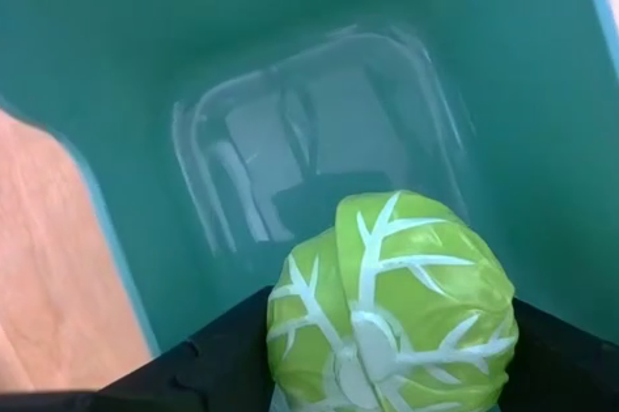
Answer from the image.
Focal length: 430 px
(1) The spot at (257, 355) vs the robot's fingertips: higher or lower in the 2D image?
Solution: In the 2D image, the spot at (257, 355) appears lower than the robot's fingertips.
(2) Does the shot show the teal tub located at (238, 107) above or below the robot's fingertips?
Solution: The teal tub located at (238, 107) appears above the robot's fingertips in the shot.
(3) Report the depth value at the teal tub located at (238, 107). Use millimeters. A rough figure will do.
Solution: It's roughly 124 mm from the lens.
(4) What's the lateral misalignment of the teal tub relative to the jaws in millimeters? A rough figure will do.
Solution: Maybe 42 mm to the left.
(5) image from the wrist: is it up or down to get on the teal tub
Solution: Shift up.
